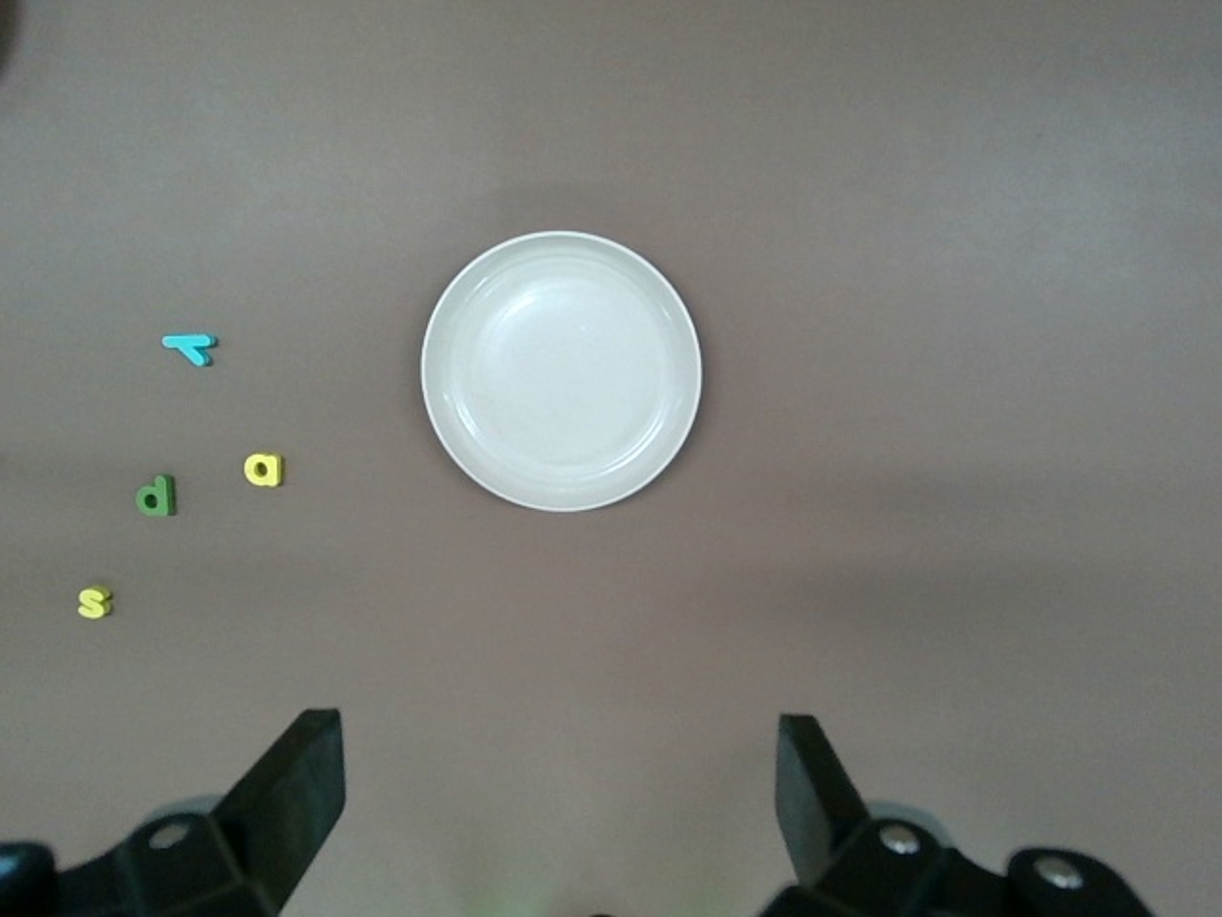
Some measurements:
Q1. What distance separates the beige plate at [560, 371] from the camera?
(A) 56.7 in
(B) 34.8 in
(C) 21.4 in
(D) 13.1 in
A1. (C)

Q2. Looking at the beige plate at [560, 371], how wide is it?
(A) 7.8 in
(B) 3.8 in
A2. (A)

